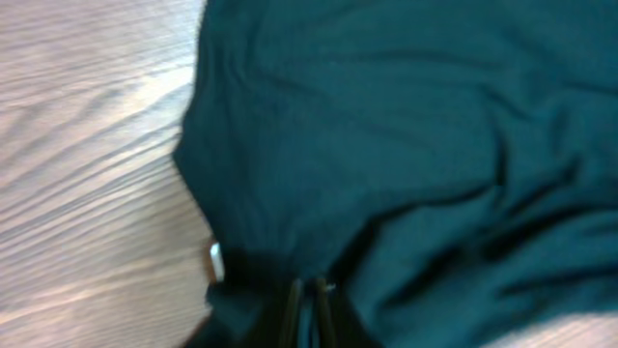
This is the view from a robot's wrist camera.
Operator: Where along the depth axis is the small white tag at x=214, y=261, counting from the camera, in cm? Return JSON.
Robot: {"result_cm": 23}
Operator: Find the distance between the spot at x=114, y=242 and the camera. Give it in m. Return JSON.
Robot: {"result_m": 0.22}
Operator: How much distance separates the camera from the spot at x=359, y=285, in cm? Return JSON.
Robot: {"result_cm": 24}
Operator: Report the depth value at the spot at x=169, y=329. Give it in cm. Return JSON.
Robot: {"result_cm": 23}
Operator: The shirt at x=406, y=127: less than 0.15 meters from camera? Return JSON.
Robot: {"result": false}
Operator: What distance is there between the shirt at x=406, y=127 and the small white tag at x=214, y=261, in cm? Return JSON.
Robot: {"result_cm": 17}
